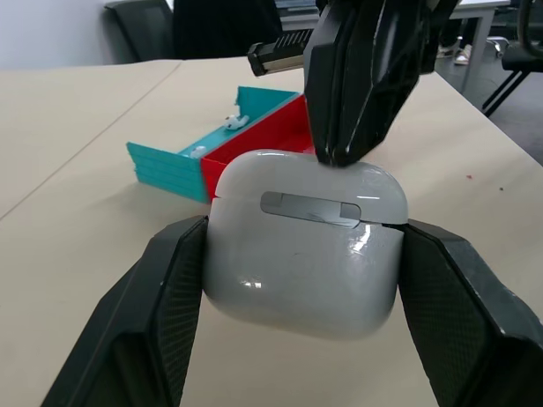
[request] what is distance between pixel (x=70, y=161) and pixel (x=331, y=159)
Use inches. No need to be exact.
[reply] 15 inches.
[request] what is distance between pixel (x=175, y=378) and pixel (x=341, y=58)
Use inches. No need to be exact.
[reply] 3 inches.
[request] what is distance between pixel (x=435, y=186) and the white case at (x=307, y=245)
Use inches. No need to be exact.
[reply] 9 inches.
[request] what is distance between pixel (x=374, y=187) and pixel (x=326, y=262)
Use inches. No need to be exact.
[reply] 1 inch.
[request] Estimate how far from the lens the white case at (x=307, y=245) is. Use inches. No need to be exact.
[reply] 3 inches.
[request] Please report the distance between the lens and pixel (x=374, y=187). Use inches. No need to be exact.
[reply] 3 inches.
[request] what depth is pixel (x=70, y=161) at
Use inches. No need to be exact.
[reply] 15 inches.
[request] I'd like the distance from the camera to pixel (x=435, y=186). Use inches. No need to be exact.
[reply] 11 inches.
